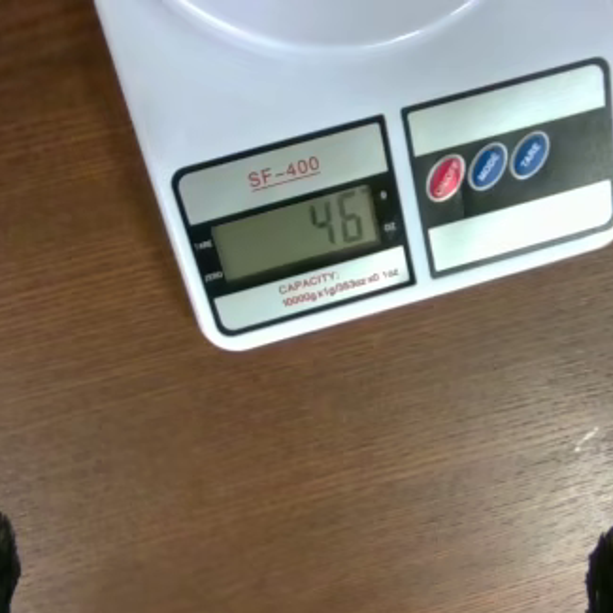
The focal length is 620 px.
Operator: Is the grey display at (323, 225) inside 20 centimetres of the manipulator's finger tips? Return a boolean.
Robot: true
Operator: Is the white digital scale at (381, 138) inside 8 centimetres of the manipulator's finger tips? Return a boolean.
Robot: false
